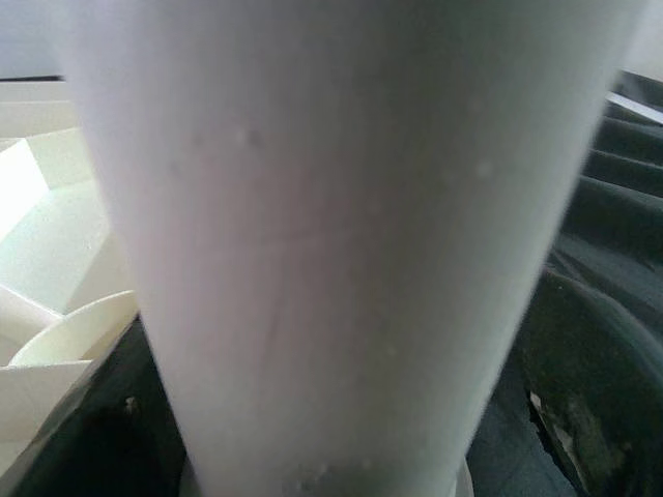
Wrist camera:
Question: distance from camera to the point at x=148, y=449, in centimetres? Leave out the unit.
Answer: 6.3

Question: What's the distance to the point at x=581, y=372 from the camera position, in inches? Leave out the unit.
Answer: 2.6

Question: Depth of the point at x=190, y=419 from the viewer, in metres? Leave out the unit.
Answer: 0.063

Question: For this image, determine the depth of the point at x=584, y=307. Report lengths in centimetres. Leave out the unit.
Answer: 6.6

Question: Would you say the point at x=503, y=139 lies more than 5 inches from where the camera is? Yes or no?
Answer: no

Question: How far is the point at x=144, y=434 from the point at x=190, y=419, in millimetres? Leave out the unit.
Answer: 7

